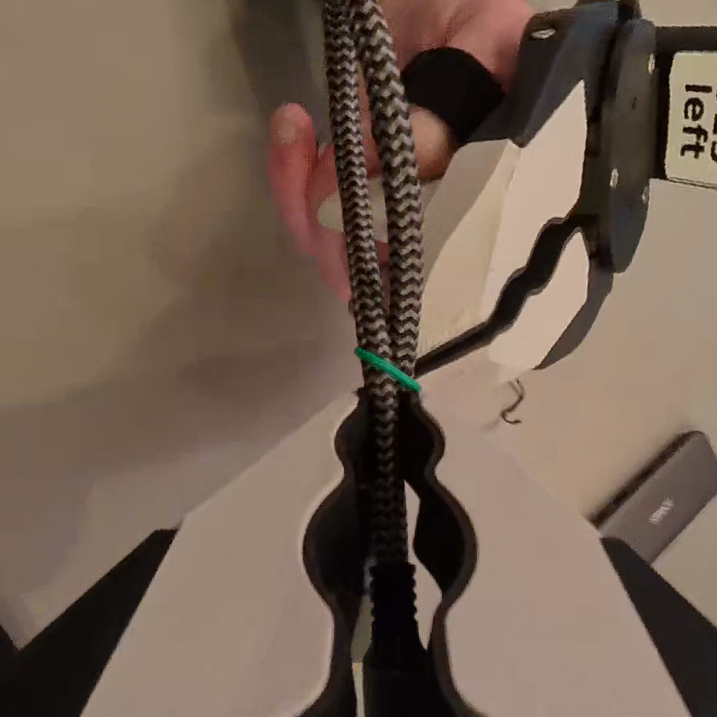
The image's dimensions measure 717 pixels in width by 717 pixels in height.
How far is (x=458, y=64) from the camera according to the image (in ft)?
0.657

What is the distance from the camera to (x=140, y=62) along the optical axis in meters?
0.303

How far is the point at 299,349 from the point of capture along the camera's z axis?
30.2cm

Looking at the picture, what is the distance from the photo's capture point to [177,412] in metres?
0.273

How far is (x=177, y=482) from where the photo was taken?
0.873ft

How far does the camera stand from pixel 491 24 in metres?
0.225

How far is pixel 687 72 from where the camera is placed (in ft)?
0.745

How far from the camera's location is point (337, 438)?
0.116 metres

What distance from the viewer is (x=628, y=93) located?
0.692 feet
